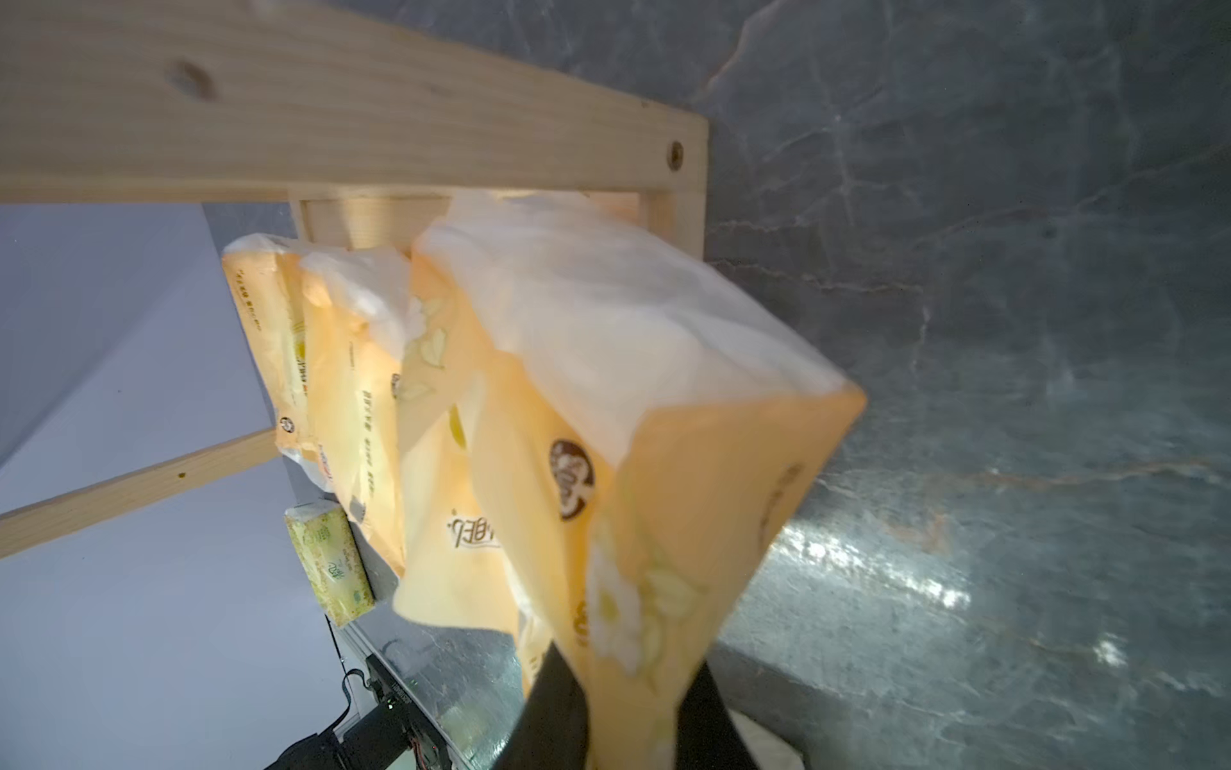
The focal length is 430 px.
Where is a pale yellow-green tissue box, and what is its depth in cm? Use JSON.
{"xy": [318, 527], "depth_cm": 47.6}
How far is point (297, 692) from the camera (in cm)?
73.9
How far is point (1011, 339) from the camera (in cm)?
9.7
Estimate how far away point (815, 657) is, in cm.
15.1
